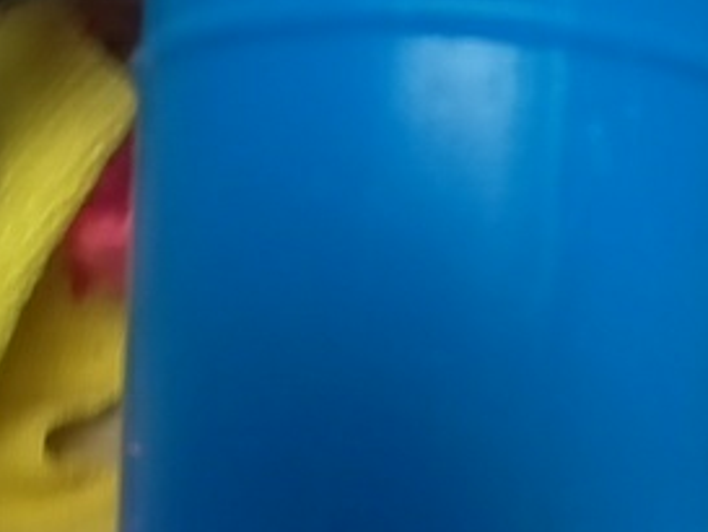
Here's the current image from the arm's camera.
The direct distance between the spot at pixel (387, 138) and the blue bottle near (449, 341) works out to 1.4cm.
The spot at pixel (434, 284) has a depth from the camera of 5.8cm.
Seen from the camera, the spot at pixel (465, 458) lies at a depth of 5.8cm.
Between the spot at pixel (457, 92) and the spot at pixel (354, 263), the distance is 1.3cm.
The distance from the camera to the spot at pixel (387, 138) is 5.9cm.
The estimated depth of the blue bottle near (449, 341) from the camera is 5.8cm.
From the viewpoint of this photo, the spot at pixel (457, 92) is 5.9cm away.
